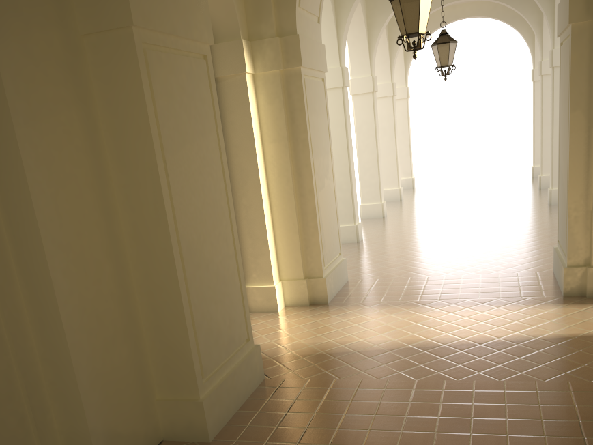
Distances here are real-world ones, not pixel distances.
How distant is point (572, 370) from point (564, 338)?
0.95 metres

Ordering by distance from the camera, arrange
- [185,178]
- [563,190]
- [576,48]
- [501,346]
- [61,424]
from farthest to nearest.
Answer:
[563,190] → [576,48] → [501,346] → [185,178] → [61,424]

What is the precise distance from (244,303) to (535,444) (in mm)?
3269

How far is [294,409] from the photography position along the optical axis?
5.84 meters

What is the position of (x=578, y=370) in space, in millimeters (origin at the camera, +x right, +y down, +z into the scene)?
(2911, 1509, 5976)

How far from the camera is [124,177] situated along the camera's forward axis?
517 centimetres

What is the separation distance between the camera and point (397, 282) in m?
10.4

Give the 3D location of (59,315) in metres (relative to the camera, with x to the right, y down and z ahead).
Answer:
(-1.76, 0.69, 4.40)

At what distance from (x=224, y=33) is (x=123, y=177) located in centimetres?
446

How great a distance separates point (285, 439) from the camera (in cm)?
522

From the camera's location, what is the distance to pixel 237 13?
8.88 meters

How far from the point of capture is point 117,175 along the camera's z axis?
17.0 feet

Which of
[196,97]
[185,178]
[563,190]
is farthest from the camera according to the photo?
[563,190]

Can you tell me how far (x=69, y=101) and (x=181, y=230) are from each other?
4.37 ft

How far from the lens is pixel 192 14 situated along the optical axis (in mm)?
5866

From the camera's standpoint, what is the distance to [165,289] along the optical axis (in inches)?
207

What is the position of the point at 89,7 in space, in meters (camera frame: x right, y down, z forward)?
(-1.60, -1.63, 4.97)

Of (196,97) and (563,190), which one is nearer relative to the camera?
(196,97)

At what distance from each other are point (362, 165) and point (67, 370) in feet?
47.7

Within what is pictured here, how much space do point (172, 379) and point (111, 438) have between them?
82 cm

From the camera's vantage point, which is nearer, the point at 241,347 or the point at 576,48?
the point at 241,347

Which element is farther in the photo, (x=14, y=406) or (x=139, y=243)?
(x=139, y=243)

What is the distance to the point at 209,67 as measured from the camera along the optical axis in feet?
20.3
